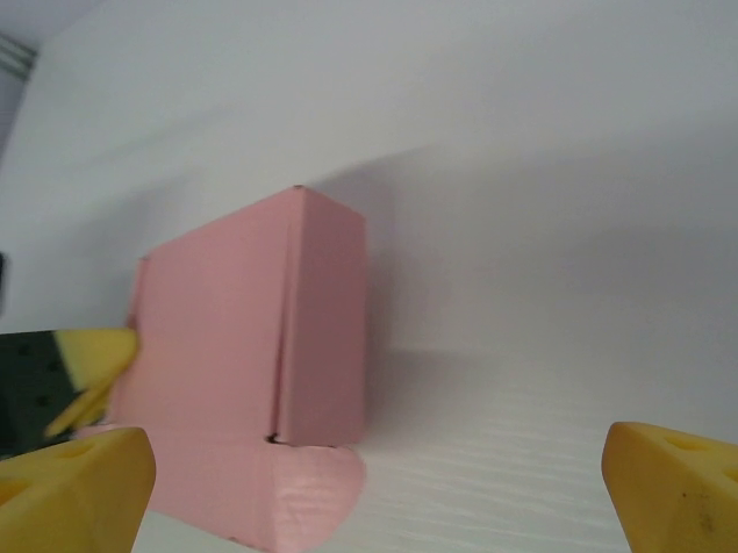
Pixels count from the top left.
The distance from the camera to point x=114, y=52 comes out to 0.486 meters.
The distance from the camera to point x=201, y=256 comes out to 0.216 meters.
The distance from the camera to point x=504, y=87 comes out to 0.220 meters.
The distance from the camera to point x=296, y=228 comes out to 0.174 meters.
The distance from the camera to point x=644, y=409 comes out to 0.155 meters.
The distance from the camera to point x=231, y=353 comes out to 0.181 meters.
The depth of point x=670, y=121 is 0.176 meters.
